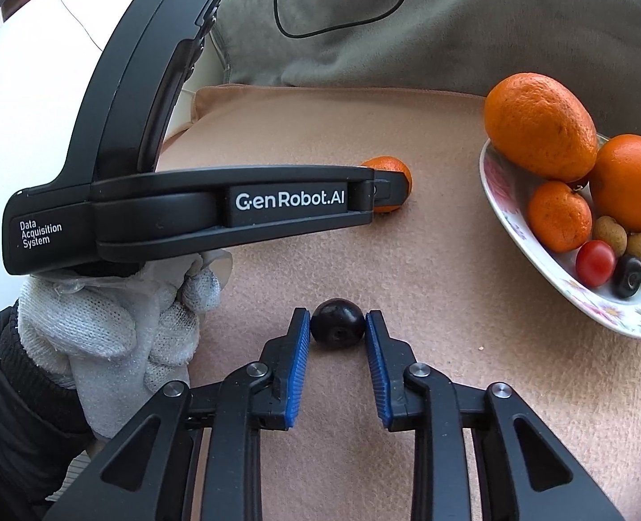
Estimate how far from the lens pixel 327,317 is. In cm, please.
Close to 11.8 centimetres.
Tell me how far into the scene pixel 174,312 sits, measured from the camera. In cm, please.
9.7 centimetres or so.
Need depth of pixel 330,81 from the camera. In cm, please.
Looks like 27.4 centimetres.
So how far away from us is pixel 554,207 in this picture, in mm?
Its depth is about 98 millimetres.
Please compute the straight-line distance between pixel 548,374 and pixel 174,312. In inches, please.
They're about 6.5 inches apart.
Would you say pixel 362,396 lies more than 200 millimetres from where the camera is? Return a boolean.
False
